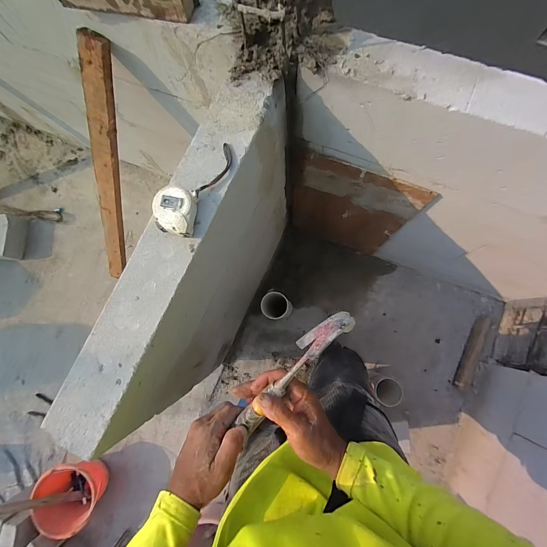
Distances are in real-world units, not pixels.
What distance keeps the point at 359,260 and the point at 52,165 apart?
5.351ft

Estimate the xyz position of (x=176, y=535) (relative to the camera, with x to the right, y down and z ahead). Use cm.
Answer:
(-10.6, 28.6, 30.0)

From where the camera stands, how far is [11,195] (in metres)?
1.43

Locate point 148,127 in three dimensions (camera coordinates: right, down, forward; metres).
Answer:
(-0.478, -0.558, 1.055)

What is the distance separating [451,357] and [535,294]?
39.8 cm

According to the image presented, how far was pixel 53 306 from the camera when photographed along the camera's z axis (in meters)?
1.42

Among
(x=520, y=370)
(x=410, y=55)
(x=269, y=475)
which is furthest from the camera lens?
(x=520, y=370)

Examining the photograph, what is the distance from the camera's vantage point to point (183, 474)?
326 millimetres

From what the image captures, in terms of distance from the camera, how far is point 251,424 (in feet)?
1.13

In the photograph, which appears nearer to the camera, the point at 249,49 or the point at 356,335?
the point at 249,49

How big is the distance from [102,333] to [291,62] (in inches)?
22.27

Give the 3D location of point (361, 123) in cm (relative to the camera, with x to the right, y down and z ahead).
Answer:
(18.0, -30.5, 56.0)

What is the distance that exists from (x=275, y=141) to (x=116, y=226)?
29.49 inches

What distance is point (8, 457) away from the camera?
4.325 feet

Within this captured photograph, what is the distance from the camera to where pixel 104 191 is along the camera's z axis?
2.930 feet

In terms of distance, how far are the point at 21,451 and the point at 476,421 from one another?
2.06 m

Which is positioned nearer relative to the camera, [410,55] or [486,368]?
[410,55]

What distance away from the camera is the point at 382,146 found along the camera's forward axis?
603mm

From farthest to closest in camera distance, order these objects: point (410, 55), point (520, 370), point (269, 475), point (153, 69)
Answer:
point (520, 370) > point (153, 69) > point (410, 55) > point (269, 475)

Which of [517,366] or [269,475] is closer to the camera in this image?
[269,475]

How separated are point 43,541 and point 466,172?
1893mm

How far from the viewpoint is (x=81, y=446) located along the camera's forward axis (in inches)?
16.23

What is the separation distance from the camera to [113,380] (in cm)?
42.5
